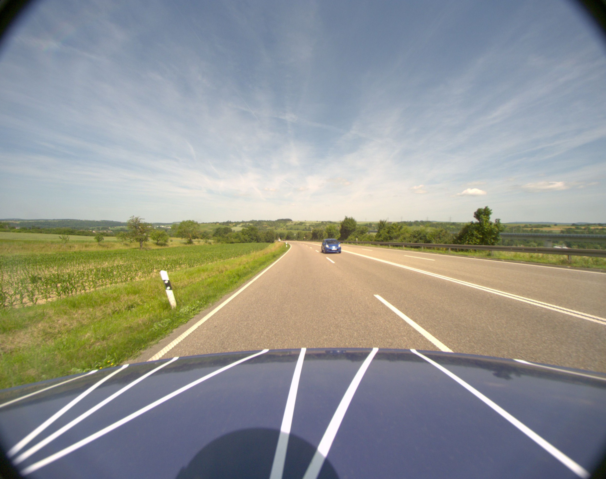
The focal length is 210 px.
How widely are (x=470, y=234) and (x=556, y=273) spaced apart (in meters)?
10.1

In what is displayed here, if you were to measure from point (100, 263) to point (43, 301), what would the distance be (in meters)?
14.7

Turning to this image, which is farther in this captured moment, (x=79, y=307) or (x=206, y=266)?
(x=206, y=266)

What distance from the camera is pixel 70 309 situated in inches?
226

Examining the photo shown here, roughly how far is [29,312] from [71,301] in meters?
1.04

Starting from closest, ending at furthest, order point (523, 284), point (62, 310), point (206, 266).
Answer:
point (62, 310)
point (523, 284)
point (206, 266)

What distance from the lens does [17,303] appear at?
24.2ft

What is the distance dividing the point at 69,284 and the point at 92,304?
4332 millimetres

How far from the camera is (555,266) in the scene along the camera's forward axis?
10.2 metres

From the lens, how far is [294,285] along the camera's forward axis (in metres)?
7.77

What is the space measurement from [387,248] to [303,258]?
1564 centimetres

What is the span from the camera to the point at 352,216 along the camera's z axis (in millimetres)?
64885

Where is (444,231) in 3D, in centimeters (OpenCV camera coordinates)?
(1553, -118, 2362)

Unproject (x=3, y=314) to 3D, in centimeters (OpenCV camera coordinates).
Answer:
(-757, 182, 535)

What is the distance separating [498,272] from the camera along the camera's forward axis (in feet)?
30.5

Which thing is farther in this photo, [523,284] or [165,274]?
[165,274]

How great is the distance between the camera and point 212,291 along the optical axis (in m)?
6.91

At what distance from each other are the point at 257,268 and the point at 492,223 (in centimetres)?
1902

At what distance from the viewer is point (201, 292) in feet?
22.7

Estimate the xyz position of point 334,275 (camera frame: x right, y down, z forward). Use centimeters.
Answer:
(137, 151, 961)

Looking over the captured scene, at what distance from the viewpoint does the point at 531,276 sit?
8382 mm

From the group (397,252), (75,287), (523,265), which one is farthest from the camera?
(397,252)

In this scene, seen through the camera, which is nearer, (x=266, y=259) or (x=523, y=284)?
(x=523, y=284)
